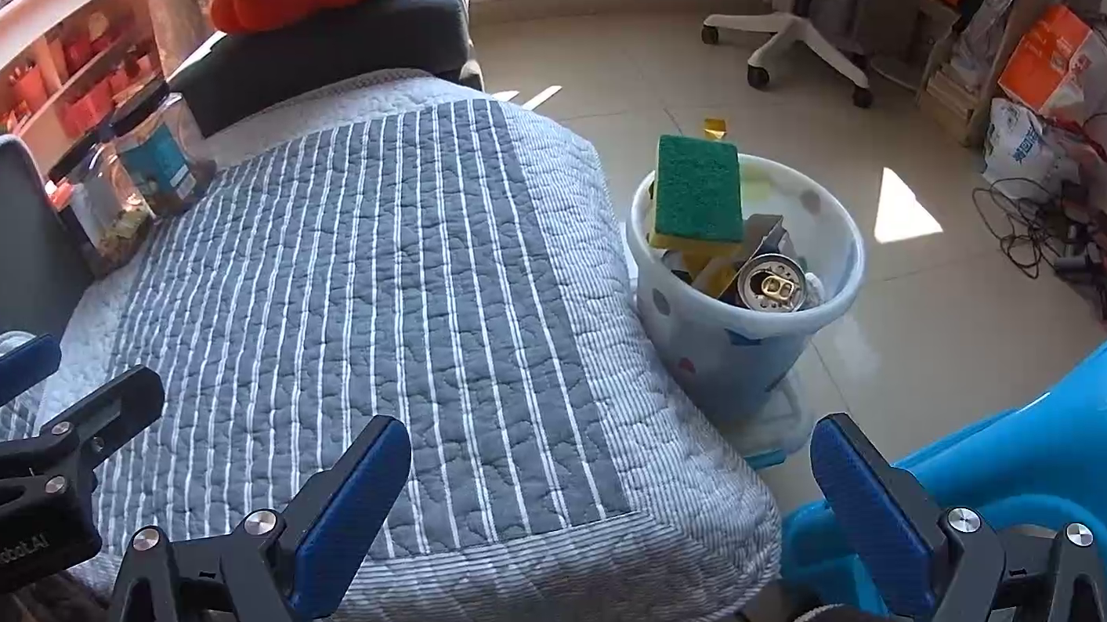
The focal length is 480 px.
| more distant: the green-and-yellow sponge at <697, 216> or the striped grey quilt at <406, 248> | the striped grey quilt |
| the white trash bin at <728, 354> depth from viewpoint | 342 mm |
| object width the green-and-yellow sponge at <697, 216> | 60 mm |
